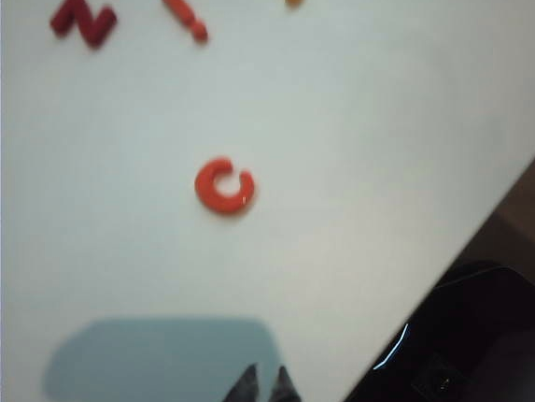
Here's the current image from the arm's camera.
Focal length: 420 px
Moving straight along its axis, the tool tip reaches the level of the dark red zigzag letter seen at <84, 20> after 6 in.
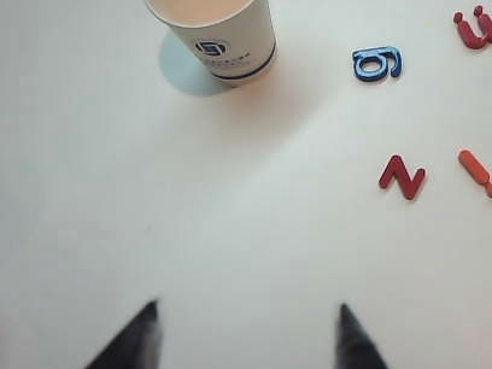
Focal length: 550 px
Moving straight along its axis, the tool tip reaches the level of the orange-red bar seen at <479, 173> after 8 in.
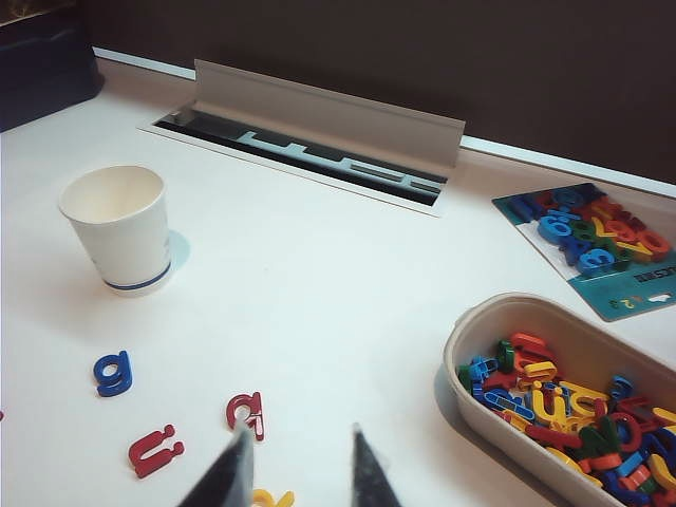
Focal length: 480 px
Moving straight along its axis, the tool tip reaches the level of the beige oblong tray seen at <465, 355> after 7 in.
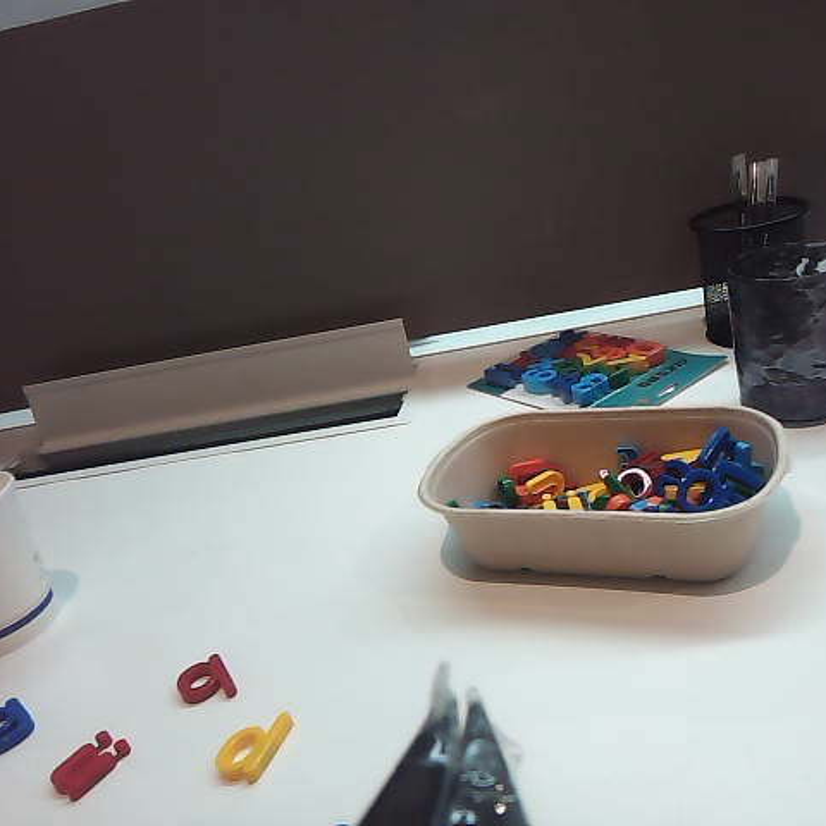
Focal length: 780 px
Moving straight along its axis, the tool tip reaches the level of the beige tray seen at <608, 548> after 9 in.
